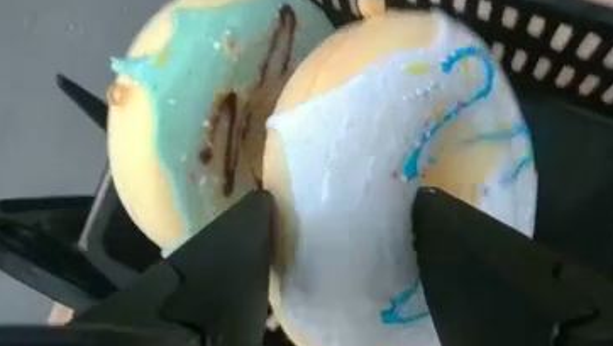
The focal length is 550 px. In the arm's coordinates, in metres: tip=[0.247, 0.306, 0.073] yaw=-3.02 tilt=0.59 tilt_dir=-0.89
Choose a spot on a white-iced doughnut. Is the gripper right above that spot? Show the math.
White-iced doughnut: at (405, 202)
Going straight down, the gripper lands at: (349, 210)
Error right in the image ~ 0.012 m
Error up in the image ~ 0.002 m
Image right, in the arm's axes = (cos(yaw), sin(yaw)) = (cos(-3.02), sin(-3.02)) = (-0.993, -0.121)
Image up, in the arm's axes = (-sin(yaw), cos(yaw)) = (0.121, -0.993)
Move = error right * image right + error up * image up = 0.012 * (-0.993, -0.121) + 0.002 * (0.121, -0.993) = (-0.012, -0.003) m
New position = tip + move = (0.247, 0.306) + (-0.012, -0.003) = (0.235, 0.303) m
Distance to move = sqrt((-0.012)**2 + (-0.003)**2) = 0.012 m
Lined up (within 0.02 m)? 0.012 < 0.02, so yes
